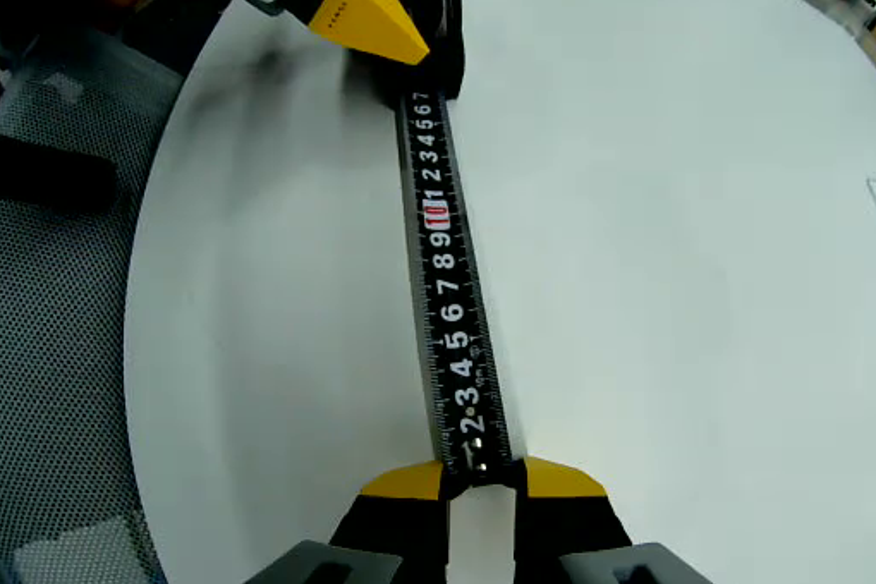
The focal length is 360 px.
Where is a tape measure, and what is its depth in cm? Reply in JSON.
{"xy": [454, 339], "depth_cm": 12.2}
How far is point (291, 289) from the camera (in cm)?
14.4
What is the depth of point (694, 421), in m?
0.133
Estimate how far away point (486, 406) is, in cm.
11.5
